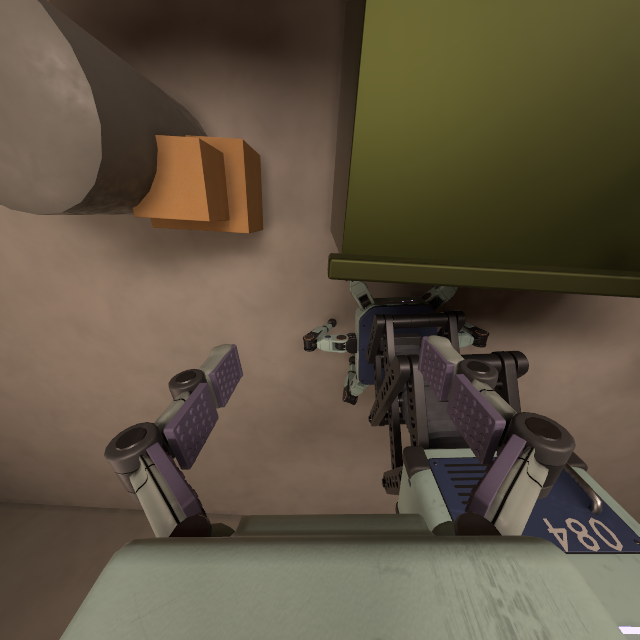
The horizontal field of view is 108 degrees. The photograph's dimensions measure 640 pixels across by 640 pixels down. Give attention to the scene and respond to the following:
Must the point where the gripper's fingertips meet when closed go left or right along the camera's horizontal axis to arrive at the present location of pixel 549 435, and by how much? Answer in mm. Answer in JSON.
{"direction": "right", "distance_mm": 64}

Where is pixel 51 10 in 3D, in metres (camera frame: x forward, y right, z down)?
(0.407, -0.472, -0.544)

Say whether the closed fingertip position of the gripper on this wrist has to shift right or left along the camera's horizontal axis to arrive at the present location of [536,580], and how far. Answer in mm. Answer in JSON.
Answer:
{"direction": "right", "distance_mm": 27}

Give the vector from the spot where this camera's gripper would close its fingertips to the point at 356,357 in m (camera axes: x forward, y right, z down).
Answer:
(0.878, 0.155, 0.143)

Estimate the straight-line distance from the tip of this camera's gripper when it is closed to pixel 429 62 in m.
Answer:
0.36

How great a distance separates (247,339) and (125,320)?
0.65 meters

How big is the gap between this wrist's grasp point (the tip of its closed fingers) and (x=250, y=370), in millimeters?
1322

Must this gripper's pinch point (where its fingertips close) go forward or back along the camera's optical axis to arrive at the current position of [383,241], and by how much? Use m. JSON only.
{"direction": "forward", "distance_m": 0.205}

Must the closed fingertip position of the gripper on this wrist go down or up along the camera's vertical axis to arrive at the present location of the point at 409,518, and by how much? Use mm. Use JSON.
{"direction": "down", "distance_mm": 18}

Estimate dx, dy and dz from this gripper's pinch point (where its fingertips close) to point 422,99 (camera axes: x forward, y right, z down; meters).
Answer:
(0.138, 0.117, -0.284)

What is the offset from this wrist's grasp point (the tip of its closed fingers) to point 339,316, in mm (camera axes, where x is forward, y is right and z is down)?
(1072, 97, -40)

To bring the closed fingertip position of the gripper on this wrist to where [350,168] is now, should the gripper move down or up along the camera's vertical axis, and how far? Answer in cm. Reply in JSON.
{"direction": "up", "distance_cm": 22.2}

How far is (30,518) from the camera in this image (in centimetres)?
189.0

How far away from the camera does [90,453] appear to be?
5.565ft

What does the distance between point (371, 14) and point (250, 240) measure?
896 mm

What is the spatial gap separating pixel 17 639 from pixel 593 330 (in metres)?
3.72

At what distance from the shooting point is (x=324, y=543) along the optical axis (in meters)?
0.04

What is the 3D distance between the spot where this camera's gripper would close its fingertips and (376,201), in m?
0.27

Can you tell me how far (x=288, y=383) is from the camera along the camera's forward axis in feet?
4.58

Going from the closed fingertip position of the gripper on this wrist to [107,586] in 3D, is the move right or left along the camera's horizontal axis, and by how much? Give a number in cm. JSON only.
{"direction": "left", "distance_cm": 3.8}
